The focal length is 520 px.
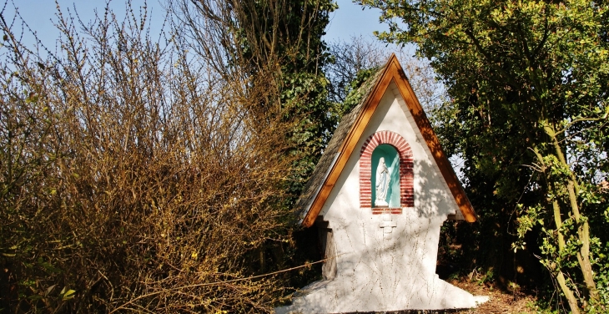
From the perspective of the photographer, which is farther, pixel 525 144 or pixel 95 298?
pixel 525 144

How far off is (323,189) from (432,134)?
2.35 meters

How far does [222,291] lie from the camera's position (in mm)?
6895

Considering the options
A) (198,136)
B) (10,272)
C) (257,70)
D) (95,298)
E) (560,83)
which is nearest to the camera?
(10,272)

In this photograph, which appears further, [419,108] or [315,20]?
[315,20]

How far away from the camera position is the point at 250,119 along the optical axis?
25.6ft

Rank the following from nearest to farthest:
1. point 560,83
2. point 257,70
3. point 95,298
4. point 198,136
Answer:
point 95,298 → point 198,136 → point 560,83 → point 257,70

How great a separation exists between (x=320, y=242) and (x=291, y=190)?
1.33 metres

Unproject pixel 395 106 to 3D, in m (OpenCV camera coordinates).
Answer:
(1.68, -0.94, 9.58)

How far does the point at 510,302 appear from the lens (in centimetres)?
1035

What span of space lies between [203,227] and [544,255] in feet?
23.3

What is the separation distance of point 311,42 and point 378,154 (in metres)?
4.40

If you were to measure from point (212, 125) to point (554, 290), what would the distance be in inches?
271

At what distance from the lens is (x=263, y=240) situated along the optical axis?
24.3ft

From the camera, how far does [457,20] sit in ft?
27.0

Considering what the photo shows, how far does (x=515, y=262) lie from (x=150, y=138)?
27.8ft

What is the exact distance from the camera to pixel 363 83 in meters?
12.0

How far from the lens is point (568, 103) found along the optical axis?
8.67m

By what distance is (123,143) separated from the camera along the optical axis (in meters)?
6.37

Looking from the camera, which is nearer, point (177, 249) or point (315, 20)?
point (177, 249)

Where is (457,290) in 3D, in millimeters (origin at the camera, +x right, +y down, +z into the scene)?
(2779, 2416, 9352)

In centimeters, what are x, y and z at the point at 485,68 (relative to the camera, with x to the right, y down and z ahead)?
(335, -162, 950)

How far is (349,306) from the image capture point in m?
8.92
